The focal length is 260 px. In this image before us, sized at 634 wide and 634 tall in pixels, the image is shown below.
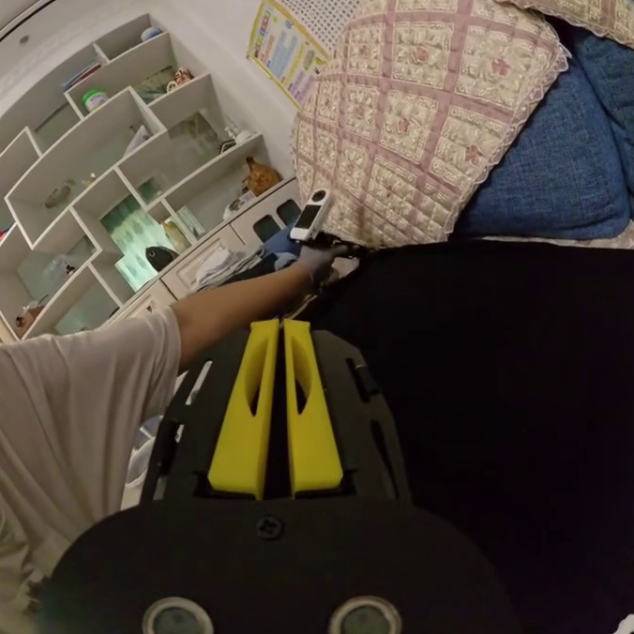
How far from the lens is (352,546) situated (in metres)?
0.041

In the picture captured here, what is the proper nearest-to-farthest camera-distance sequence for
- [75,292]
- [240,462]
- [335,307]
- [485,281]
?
[240,462]
[485,281]
[335,307]
[75,292]

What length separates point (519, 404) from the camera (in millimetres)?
206

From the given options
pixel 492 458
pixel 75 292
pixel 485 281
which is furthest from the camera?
pixel 75 292

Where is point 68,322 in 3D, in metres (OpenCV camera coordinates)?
(-2.160, 0.026, 1.665)

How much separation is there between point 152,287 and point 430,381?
1.597 m

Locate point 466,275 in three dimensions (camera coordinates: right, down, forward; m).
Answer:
(0.260, -0.073, 0.420)

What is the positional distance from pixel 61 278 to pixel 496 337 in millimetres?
2340

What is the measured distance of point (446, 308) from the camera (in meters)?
0.391

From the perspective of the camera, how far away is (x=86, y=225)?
1.202 meters

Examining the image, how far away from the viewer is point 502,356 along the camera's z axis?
0.261 meters

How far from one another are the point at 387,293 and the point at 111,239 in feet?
6.561

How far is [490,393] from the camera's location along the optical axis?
9.36 inches

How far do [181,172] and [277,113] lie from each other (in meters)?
1.130

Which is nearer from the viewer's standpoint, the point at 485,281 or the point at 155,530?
the point at 155,530

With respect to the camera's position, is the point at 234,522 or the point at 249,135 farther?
the point at 249,135

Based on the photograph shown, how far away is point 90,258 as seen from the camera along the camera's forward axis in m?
1.239

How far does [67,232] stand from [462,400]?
2292 mm

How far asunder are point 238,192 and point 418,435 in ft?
7.184

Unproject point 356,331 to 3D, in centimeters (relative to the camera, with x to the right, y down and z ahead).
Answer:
(7.7, 2.7, 50.8)

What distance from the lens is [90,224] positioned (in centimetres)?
127.9

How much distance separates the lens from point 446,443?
229 mm

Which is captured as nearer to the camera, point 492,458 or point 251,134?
point 492,458
